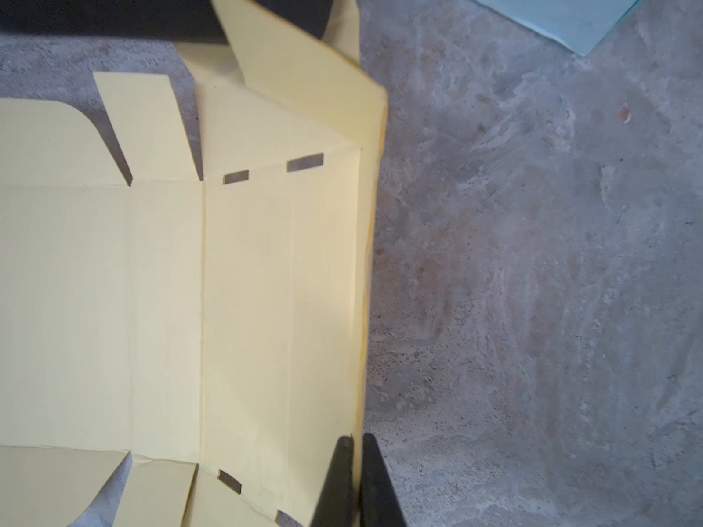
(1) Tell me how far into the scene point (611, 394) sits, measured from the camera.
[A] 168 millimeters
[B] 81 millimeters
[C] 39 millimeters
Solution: A
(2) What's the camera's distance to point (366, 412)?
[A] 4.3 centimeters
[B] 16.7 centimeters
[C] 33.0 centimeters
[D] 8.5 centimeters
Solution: B
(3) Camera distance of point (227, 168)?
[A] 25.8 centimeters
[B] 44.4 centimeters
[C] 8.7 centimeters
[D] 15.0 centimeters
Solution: D
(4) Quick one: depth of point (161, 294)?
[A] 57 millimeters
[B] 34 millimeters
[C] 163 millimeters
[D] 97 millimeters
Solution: C
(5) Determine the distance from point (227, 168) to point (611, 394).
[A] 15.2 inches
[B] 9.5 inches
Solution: B
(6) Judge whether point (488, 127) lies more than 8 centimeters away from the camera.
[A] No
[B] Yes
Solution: B
